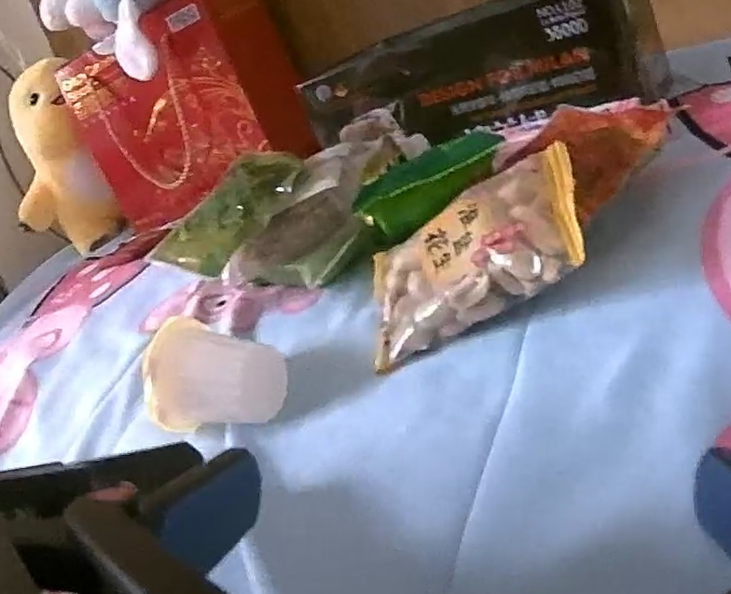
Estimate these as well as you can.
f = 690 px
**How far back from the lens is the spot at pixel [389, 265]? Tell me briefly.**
Its depth is about 272 millimeters.

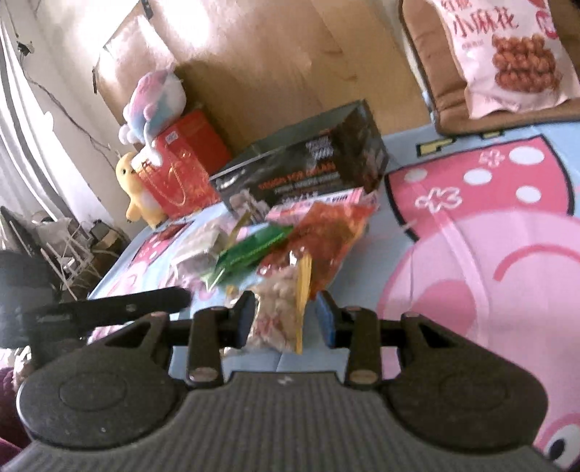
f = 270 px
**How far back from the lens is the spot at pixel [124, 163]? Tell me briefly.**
Its depth is about 600 millimeters.

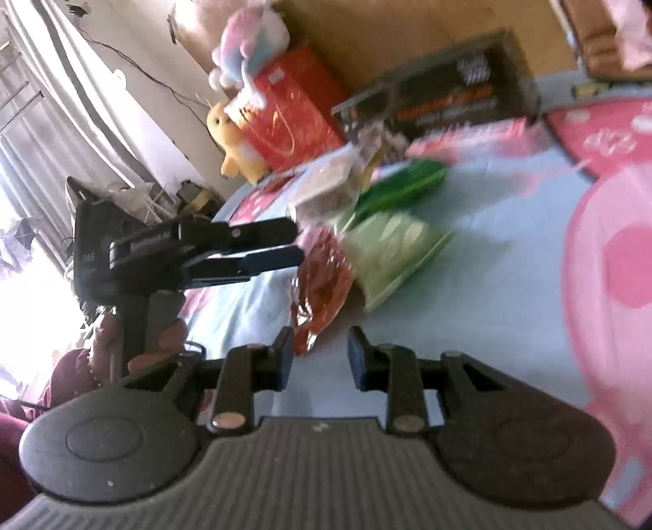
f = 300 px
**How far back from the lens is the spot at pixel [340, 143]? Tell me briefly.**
Its depth is about 504 millimeters.

